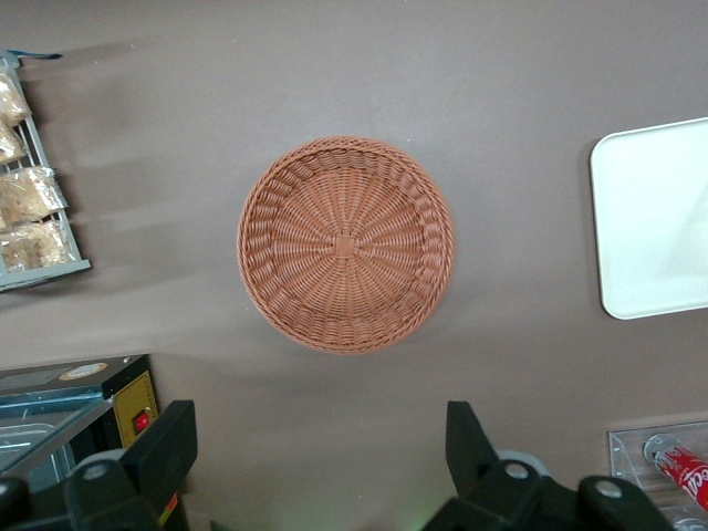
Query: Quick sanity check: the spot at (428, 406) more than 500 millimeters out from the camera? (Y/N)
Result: Y
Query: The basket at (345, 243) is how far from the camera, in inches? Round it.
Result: Around 24 inches.
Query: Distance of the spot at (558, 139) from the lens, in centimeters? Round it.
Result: The camera is 59 centimeters from the spot at (558, 139).
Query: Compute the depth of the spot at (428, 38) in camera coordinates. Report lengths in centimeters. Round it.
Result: 58 centimeters from the camera.
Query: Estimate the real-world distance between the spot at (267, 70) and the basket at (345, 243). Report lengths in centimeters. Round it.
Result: My estimate is 27 centimeters.
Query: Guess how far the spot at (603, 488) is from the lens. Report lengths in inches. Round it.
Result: It's about 4 inches away.
